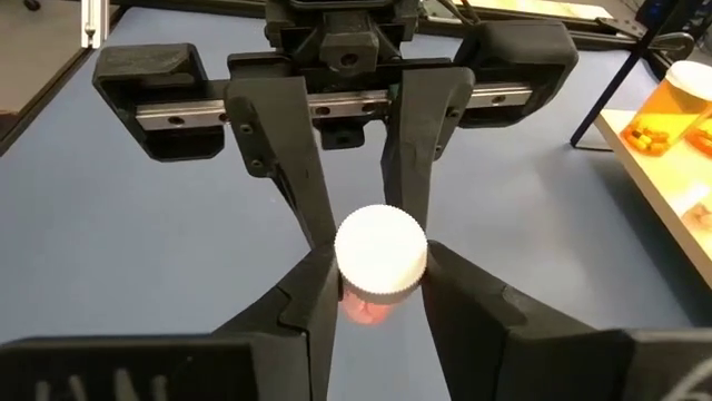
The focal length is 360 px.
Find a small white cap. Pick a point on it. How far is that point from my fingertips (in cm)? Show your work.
Where the fingertips would meet: at (389, 260), depth: about 10.9 cm
Small white cap: at (382, 241), depth: about 9.7 cm
Ahead = object depth - fingertip depth = 9.7 - 10.9 = -1.2 cm
Right of the fingertips: about -0.3 cm
Down from the fingertips: about -0.7 cm
Distance = sqrt(ahead^2 + right^2 + down^2) = sqrt((-1.2)^2 + (-0.3)^2 + (-0.7)^2) = 1.4 cm
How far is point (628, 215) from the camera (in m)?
0.318
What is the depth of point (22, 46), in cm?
183.0
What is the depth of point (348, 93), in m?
0.153
